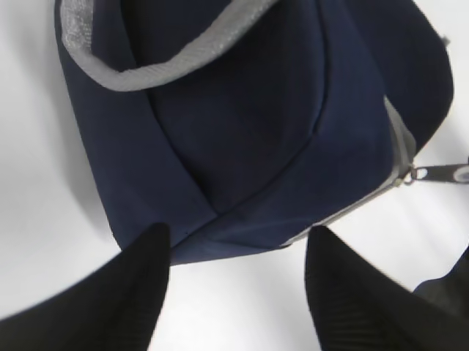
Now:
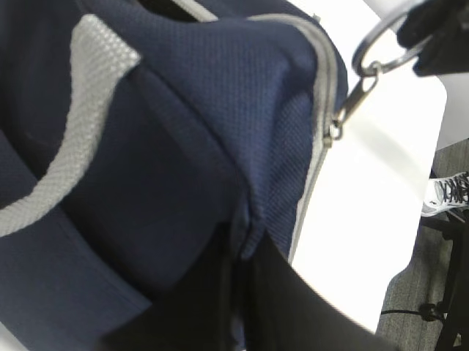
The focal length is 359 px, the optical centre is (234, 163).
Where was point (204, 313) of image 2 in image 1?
on the gripper
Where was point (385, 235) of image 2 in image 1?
[431, 250]
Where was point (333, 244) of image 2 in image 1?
[377, 240]
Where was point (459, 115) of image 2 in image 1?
out of view
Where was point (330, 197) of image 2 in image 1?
[390, 199]
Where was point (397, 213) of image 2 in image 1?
[450, 235]
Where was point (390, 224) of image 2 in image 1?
[439, 242]
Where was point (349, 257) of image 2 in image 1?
[389, 255]
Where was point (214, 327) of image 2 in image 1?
on the gripper
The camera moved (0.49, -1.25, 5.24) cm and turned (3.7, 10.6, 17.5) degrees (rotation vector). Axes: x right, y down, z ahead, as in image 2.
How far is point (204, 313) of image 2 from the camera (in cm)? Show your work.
Same point in image 1: it moves with the camera, so can't triangulate
Depth ≈ 6.7 cm
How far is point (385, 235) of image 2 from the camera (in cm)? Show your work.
Same point in image 1: (431, 250)
Lens distortion: small
Without the rotation = (431, 250) rotated by (-3.7, -10.6, -17.5) degrees = (373, 217)
Shift in y = 217 - 235 = -18 px
Pixels from centre = 217 - 163 = 54 px
Depth = (focal length × move down - pixels from centre × move ahead) / shift = (359 × (-1.25) - 54 × 5.24) / (-18) = (-448.75 - 282.96) / (-18) = -731.71 / (-18) = 40.7 cm
